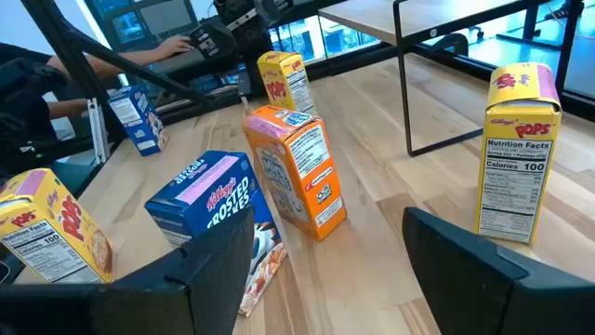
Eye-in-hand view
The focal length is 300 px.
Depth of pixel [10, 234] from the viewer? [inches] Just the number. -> 10.5
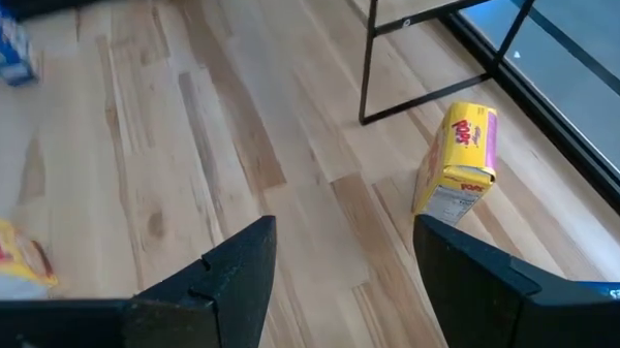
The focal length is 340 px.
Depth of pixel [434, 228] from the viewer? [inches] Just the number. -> 3.6
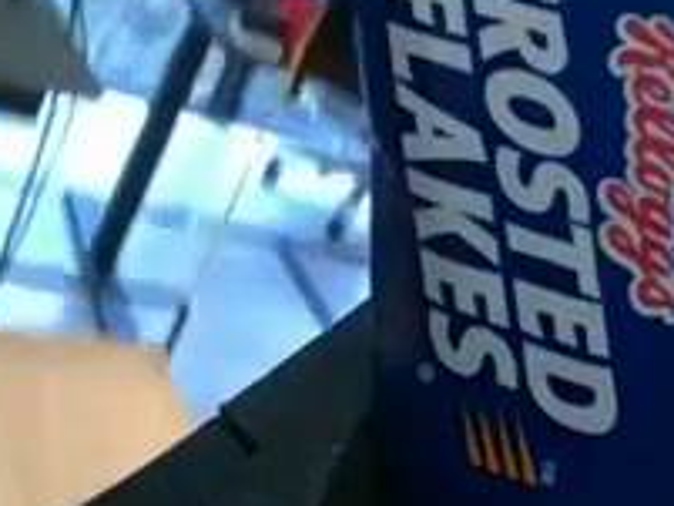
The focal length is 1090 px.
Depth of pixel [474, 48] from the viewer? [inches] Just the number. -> 2.7
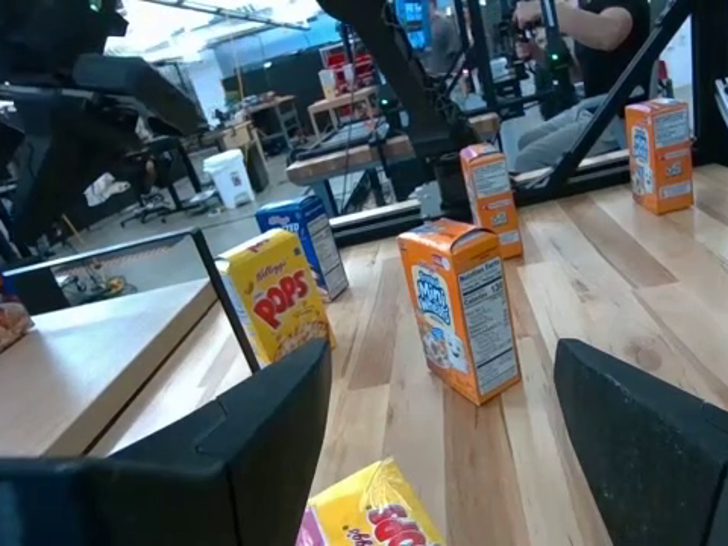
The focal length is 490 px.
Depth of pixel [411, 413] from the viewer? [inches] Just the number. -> 14.6
